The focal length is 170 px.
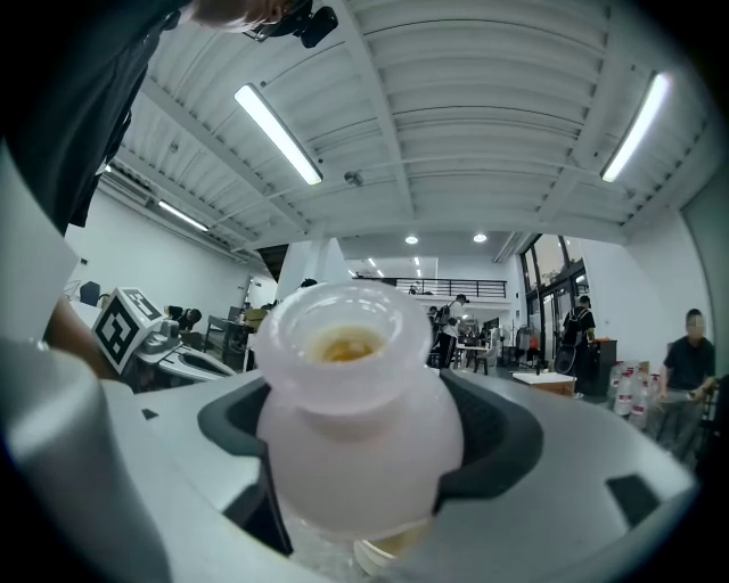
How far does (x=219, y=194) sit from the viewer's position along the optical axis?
87.42 inches

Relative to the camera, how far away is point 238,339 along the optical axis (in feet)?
9.511

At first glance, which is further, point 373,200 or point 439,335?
point 439,335

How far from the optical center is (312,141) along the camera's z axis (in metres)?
1.446

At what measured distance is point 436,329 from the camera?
2.711 metres

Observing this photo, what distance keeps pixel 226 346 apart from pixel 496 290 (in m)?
8.886

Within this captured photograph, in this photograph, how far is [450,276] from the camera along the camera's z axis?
7120 mm

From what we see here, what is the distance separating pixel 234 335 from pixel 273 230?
2.342 metres

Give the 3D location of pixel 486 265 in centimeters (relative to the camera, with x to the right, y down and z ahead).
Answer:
(533.5, -95.5, 657.0)

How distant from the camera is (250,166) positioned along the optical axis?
175.2cm

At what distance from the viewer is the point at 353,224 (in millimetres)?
2618

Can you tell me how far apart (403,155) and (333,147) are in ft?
2.465

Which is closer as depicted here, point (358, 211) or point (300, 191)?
point (300, 191)

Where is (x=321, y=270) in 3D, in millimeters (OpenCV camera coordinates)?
(-729, -290, 2820)

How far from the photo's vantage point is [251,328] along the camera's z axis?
266.8 cm

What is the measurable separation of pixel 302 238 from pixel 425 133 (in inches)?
100.64

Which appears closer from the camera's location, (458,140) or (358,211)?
(458,140)

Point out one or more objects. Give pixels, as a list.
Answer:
- container (353,399)
